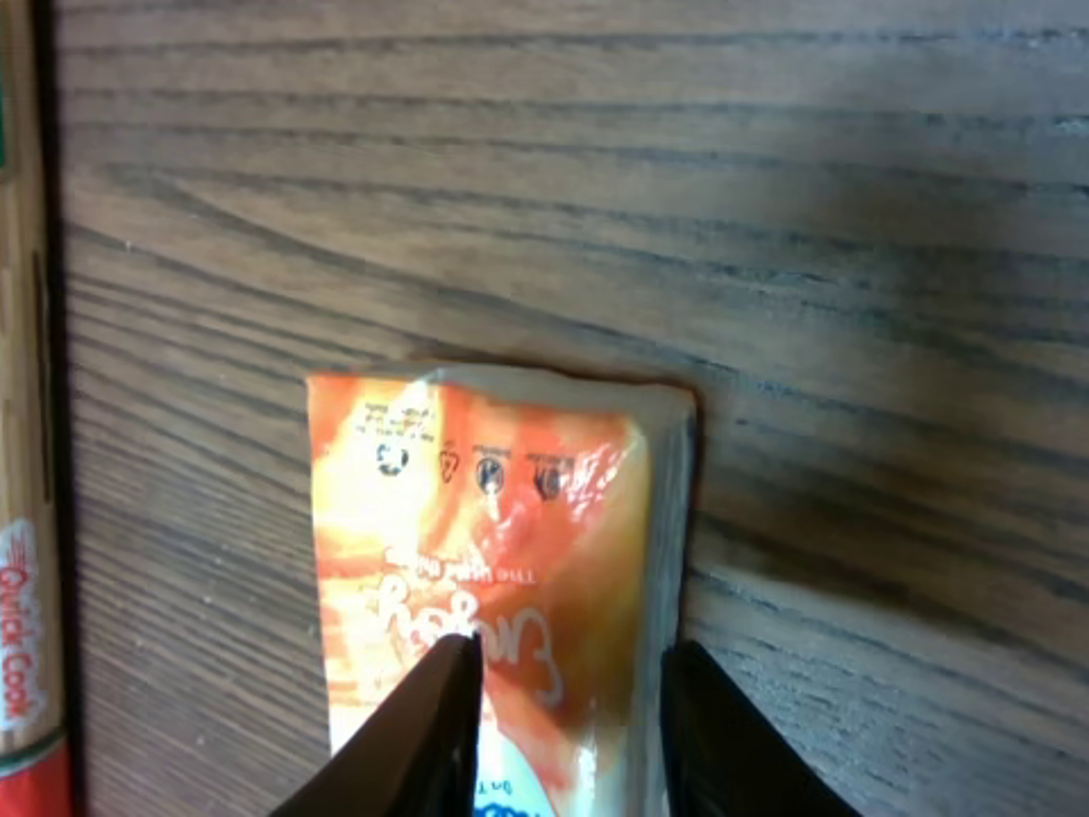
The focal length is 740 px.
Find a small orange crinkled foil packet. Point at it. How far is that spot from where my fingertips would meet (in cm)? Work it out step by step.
Where the fingertips would meet: at (574, 676), depth ~ 9.5 cm
Small orange crinkled foil packet: at (500, 475), depth ~ 9.7 cm
Forward = object depth - fingertip depth = 9.7 - 9.5 = 0.2 cm
Right of the fingertips ~ -1.0 cm
Down from the fingertips ~ -2.6 cm
Distance = sqrt(forward**2 + right**2 + down**2) = sqrt(0.2**2 + (-1.0)**2 + (-2.6)**2) = 2.8 cm
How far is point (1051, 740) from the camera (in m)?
0.099
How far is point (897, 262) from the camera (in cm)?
9.5
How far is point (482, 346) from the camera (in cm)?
12.0
